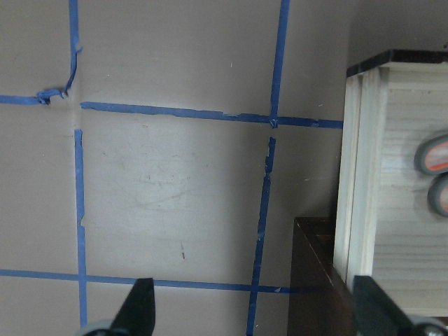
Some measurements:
Q1. Is the fingertip distance to the scissor handles seen at (437,155) shorter than 20cm? Write 1 for yes and 0 for no.
A1. 0

